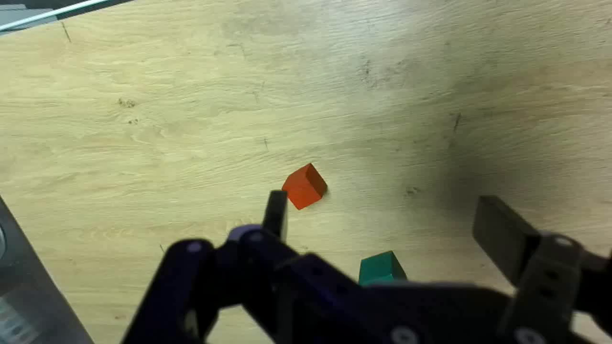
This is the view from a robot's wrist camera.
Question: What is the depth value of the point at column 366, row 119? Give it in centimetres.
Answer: 43.0 cm

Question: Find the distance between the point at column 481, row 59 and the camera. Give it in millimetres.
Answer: 374 mm

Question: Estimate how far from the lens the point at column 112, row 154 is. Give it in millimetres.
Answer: 530 mm

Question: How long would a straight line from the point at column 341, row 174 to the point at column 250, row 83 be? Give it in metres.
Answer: 0.165 m

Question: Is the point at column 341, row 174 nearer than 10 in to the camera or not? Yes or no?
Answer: No

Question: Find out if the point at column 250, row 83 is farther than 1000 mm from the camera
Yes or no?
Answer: No

